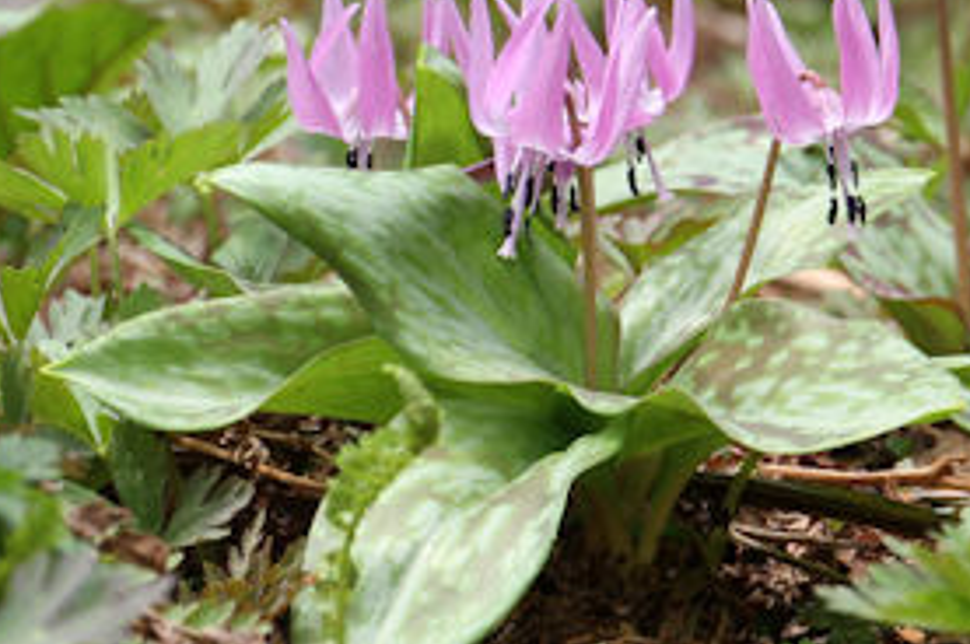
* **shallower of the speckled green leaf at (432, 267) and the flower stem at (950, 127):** the speckled green leaf
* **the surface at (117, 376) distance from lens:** 63.6 centimeters
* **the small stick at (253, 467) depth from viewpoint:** 69.6 centimeters
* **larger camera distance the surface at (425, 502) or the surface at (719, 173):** the surface at (719, 173)
